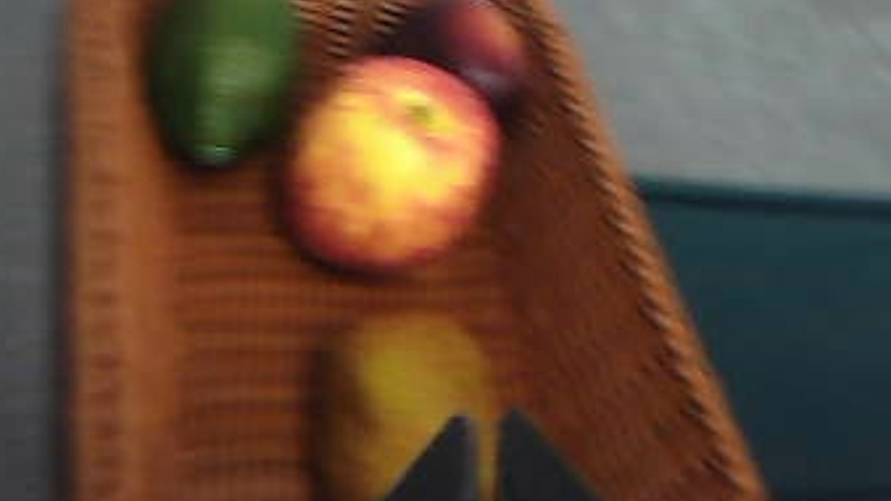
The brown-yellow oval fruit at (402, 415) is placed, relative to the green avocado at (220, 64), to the right in this shot.
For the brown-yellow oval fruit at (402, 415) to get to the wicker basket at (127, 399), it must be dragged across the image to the left.
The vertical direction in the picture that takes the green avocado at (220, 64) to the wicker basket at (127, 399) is down.
